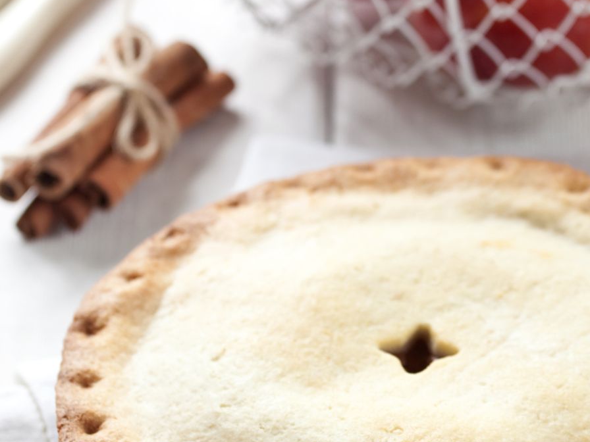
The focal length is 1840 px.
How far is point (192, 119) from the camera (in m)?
0.665
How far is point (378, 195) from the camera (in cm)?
57.6
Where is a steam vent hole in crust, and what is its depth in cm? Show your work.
Location: (419, 350)
Edges: (383, 351), (455, 347)
Size in the image = sqrt((455 - 383)**2 + (351 - 347)**2) = 72 px
Actual size ~ 2.1 cm
Depth = focal length * actual size / size in the image = 1840 * 2.1 / 72 = 53.7 cm
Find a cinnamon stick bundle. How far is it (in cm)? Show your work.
Location: (95, 150)
Edges: (17, 221), (207, 66)
Size in the image = sqrt((207 - 17)**2 + (221 - 66)**2) = 245 px
Actual size ~ 8.4 cm
Depth = focal length * actual size / size in the image = 1840 * 8.4 / 245 = 63.1 cm
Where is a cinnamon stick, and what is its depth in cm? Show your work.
Location: (103, 127)
Edges: (38, 190), (195, 49)
Size in the image = sqrt((195 - 38)**2 + (190 - 49)**2) = 211 px
Actual size ~ 7.3 cm
Depth = focal length * actual size / size in the image = 1840 * 7.3 / 211 = 63.7 cm
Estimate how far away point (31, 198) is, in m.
0.629
